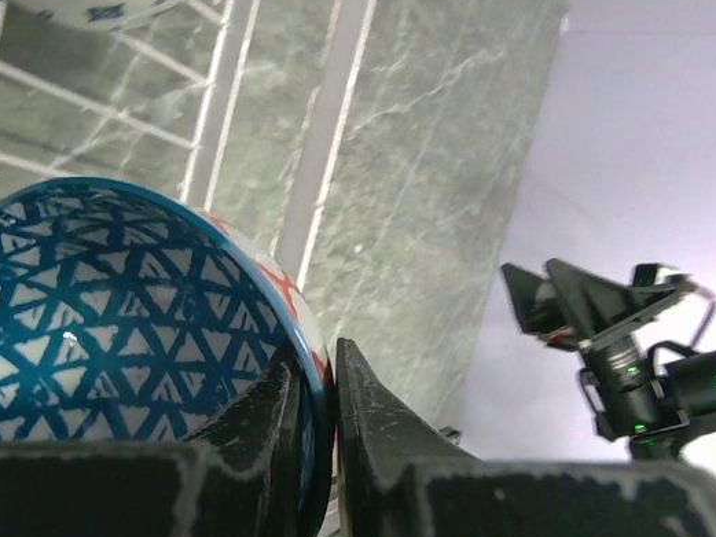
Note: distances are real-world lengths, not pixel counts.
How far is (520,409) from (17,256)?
852 mm

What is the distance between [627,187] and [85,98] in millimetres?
837

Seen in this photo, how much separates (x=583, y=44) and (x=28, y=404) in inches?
38.84

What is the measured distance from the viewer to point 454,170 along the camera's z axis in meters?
0.620

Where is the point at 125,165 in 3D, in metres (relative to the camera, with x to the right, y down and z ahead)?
(-0.109, -0.048, 0.246)

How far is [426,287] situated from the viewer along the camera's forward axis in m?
0.634

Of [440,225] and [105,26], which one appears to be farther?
[440,225]

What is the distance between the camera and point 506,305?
0.917 meters

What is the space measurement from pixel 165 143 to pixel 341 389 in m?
0.203

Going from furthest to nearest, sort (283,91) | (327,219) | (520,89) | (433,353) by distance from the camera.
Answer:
(520,89) → (433,353) → (327,219) → (283,91)

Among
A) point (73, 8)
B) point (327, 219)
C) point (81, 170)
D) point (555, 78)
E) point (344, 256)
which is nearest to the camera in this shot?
point (73, 8)

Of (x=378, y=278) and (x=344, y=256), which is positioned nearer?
(x=344, y=256)

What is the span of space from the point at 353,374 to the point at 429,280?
0.530 m

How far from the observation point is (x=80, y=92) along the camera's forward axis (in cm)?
21.9

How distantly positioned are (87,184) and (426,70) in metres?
0.420

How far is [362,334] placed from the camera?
0.511 meters

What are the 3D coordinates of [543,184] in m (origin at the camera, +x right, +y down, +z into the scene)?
(0.308, -0.139, 0.915)

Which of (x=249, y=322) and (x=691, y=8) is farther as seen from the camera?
(x=691, y=8)

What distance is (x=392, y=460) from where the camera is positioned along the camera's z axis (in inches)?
2.79

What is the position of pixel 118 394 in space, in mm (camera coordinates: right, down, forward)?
(-81, 43, 175)

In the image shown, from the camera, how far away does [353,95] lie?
0.402 meters

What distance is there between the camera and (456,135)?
602 mm

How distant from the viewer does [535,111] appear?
874mm
